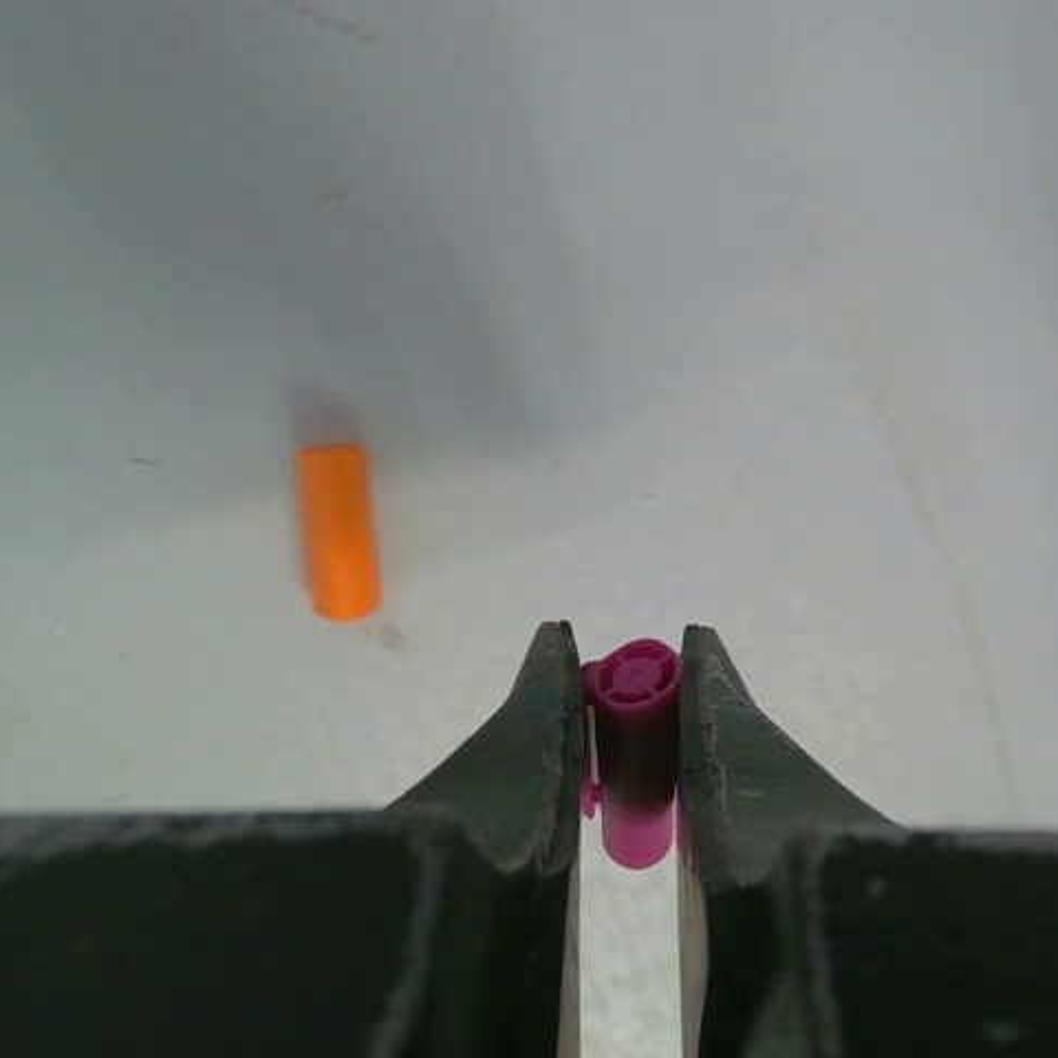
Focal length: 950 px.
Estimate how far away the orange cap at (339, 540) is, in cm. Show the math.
Actual size ≈ 3.1 cm
Edges: (329, 447), (348, 620)
Apparent size = √((348 - 329)² + (620 - 447)²) = 174 px
Distance = focal length · actual size / apparent size = 950 · 3.1 / 174 = 16.9 cm
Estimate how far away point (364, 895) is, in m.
0.04
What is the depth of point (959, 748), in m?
0.23
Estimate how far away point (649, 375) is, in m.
0.18
